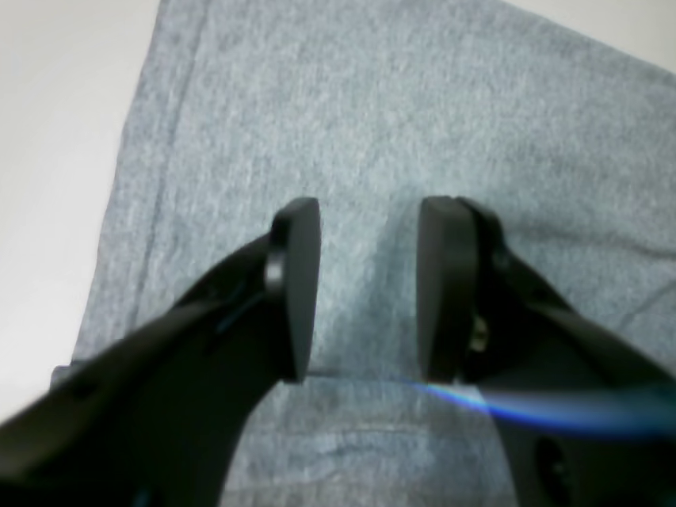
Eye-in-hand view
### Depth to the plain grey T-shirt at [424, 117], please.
23.5 cm

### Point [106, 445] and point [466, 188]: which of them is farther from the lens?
Point [466, 188]

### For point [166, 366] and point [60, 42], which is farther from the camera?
Point [60, 42]

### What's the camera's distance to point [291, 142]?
22.3 cm

